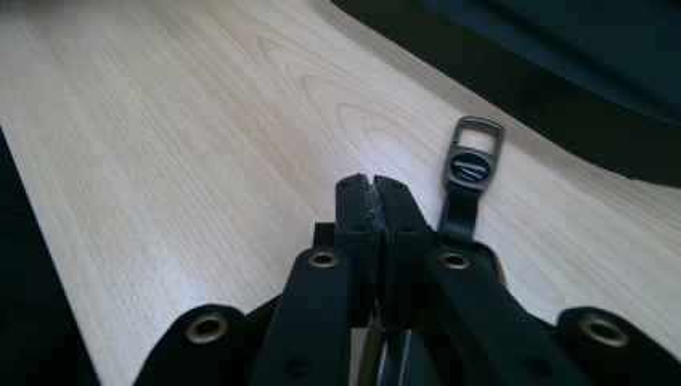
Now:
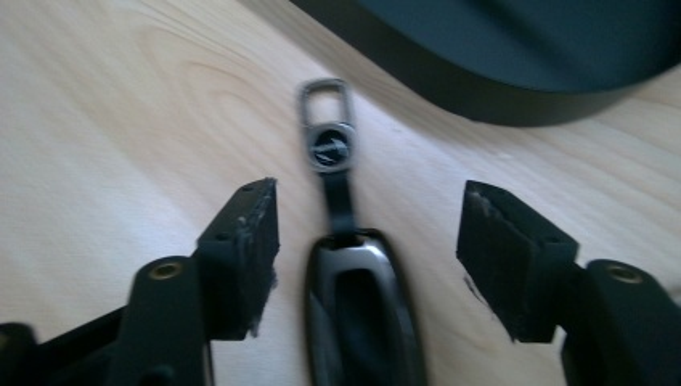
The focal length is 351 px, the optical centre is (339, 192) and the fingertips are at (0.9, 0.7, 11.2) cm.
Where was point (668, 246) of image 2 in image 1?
out of view
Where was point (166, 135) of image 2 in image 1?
[317, 158]
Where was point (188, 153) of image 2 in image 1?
[337, 174]
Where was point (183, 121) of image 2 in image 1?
[335, 148]
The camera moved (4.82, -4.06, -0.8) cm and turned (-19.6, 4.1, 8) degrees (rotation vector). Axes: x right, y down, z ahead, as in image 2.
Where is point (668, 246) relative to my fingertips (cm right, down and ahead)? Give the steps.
In image 1: out of view, so can't triangulate
Depth by eye ≈ 13.3 cm
Right of the camera = (x − centre x) × depth / focal length = (668 − 339) × 13.3 / 351 = 12.5 cm
Down from the camera = (y − centre y) × depth / focal length = (246 − 192) × 13.3 / 351 = 2.0 cm
Offset = (right, down, depth) − fingertips = (12.5, 2.0, 13.3) − (0.9, 0.7, 11.2) = (11.6, 1.3, 2.1) cm
Is that point where the fingertips would close? no
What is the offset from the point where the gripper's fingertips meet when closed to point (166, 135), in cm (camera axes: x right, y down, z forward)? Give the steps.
In image 1: (317, 158)
Lens distortion: small
Without the rotation = (317, 158) rotated by (19.6, -4.1, -8) degrees = (274, 33)
Disparity in x = 274 − 166 = 108 px
Pixels from centre = 274 − 339 = -65 px
Depth = (focal length × move right − pixels from centre × move ahead) / disparity = (351 × 4.82 − (-65) × (-0.8)) / 108 = (1691.82 − 52) / 108 = 1639.82 / 108 = 15.2 cm
Right of the camera = (x − centre x) × depth / focal length = (166 − 339) × 15.2 / 351 = -7.5 cm
Down from the camera = (y − centre y) × depth / focal length = (135 − 192) × 15.2 / 351 = -2.5 cm
Offset = (right, down, depth) − fingertips = (-7.5, -2.5, 15.2) − (0.9, 0.7, 11.2) = (-8.4, -3.2, 4.0) cm
Is that point where the fingertips would close? no
